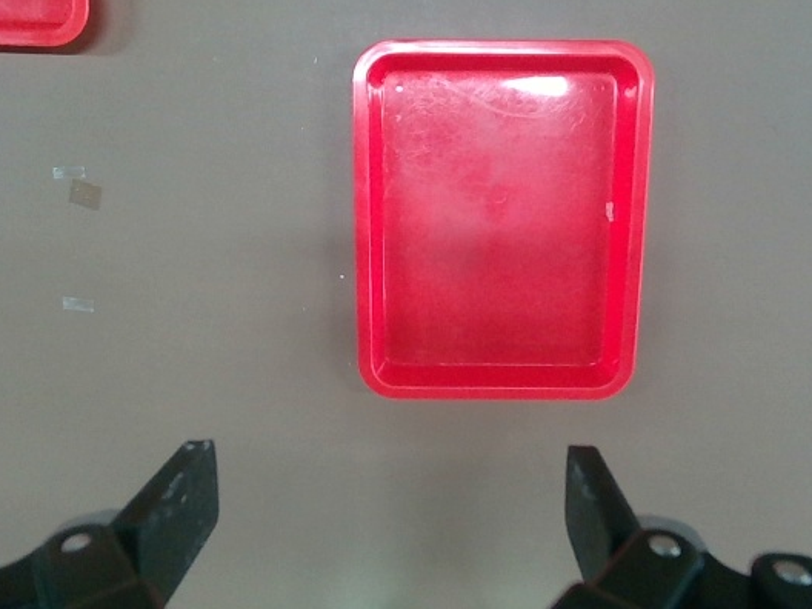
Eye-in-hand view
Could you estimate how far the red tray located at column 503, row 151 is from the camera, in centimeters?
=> Somewhere near 55.5 centimeters.
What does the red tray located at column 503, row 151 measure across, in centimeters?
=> Around 25.9 centimeters, I'd say.
